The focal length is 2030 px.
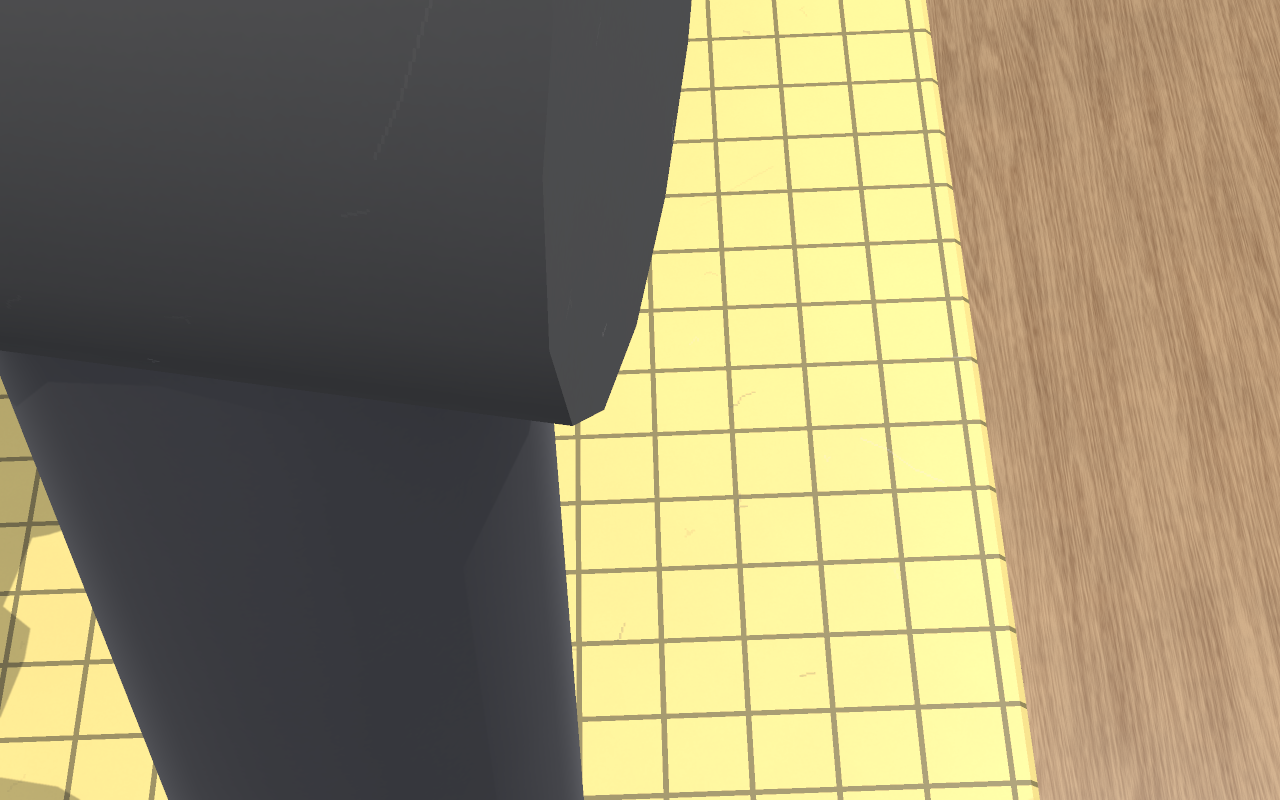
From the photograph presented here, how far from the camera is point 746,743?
1.762ft

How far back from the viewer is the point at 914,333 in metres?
0.611

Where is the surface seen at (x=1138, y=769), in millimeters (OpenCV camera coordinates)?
(350, 260, 1424)

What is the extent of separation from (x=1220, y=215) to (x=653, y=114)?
1571 mm

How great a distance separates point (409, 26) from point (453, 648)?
11.0 centimetres

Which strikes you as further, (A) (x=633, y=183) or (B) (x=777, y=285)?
(B) (x=777, y=285)

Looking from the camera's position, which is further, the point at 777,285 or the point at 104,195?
the point at 777,285

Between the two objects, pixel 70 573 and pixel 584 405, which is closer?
pixel 584 405

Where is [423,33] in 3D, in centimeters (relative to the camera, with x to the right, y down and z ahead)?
(-1.7, -2.8, 15.6)

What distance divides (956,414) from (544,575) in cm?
34.8

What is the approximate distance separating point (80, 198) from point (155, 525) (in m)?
0.061

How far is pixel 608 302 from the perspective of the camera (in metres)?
0.199

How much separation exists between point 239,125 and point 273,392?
4.7cm

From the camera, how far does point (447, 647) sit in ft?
0.813

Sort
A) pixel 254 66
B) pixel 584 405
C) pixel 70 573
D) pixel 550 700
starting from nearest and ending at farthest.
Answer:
1. pixel 254 66
2. pixel 584 405
3. pixel 550 700
4. pixel 70 573

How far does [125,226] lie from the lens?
0.170 m

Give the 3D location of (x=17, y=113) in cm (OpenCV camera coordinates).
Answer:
(-5.0, -2.3, 16.4)

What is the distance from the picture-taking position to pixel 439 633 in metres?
0.245

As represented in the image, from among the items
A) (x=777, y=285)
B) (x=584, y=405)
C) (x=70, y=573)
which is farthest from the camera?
(x=777, y=285)

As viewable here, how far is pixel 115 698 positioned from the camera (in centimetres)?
55.2

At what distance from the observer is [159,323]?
0.592ft

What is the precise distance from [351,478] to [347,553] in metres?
0.012

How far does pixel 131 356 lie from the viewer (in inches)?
7.49
